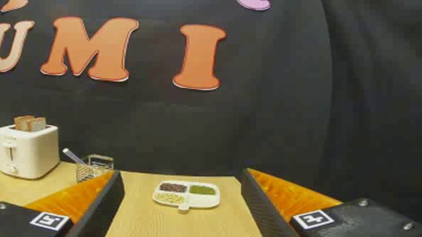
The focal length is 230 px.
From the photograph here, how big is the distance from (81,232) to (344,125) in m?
0.89

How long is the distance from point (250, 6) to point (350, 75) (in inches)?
19.28

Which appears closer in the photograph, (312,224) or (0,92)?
(312,224)

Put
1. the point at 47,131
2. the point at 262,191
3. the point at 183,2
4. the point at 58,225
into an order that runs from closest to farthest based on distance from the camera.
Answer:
1. the point at 58,225
2. the point at 262,191
3. the point at 47,131
4. the point at 183,2

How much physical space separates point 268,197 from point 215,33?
74.1 centimetres

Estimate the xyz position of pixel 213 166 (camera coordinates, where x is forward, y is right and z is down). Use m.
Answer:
(0.776, 0.012, 0.189)

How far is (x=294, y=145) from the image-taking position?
80.1 cm

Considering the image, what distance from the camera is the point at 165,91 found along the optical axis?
73.6 cm

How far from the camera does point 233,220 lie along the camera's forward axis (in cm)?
48.3

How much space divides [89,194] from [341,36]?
96.8cm

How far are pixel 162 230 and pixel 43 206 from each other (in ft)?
1.28

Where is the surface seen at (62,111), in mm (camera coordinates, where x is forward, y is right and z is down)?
(685, -516, -13)

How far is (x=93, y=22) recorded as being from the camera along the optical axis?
0.68 m

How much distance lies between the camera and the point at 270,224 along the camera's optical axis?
0.10 m

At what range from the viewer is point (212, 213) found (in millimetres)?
520

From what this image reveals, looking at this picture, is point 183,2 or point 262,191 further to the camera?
point 183,2

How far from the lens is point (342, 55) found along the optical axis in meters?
0.76

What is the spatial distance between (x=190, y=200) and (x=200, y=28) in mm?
631

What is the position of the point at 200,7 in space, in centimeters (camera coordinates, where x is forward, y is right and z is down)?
(73.7, -2.6, -45.2)

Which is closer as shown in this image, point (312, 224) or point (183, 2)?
point (312, 224)

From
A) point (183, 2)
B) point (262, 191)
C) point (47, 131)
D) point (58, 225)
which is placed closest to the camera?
point (58, 225)

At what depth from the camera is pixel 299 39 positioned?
785 mm

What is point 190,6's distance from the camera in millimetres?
731
